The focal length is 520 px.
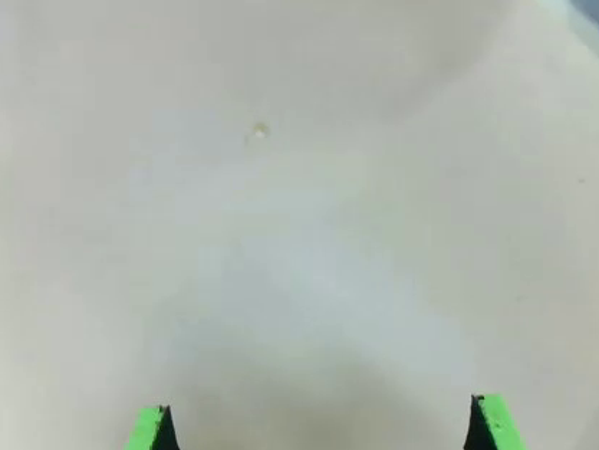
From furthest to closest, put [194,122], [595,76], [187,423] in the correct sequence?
[595,76], [194,122], [187,423]

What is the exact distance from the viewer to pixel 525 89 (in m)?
0.295

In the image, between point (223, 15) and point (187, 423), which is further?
point (223, 15)

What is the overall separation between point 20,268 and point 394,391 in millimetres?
199

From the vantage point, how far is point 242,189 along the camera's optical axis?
26.0 cm

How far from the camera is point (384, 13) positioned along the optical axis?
0.291 m

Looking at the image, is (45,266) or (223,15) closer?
(45,266)

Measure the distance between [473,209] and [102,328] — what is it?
20.2 centimetres

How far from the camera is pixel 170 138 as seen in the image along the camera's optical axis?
0.260 meters

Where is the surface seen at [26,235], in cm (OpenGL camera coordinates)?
(-13.8, -0.2, -24.1)

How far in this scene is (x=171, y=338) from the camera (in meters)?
0.242

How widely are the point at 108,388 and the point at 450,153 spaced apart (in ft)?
0.709

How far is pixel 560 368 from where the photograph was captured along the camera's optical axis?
0.265 m

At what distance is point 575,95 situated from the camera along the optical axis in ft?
0.987

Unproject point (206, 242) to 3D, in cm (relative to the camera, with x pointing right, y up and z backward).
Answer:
(-4.5, -0.8, -25.3)

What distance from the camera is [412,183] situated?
272mm

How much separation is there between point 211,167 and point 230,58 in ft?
0.207

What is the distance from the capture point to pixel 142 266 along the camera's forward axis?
0.808ft

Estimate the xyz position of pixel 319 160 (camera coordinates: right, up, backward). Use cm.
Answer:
(1.0, 3.3, -26.8)

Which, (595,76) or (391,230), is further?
(595,76)

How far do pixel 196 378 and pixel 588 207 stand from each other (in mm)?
246

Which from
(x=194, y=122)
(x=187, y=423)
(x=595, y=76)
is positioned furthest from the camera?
(x=595, y=76)
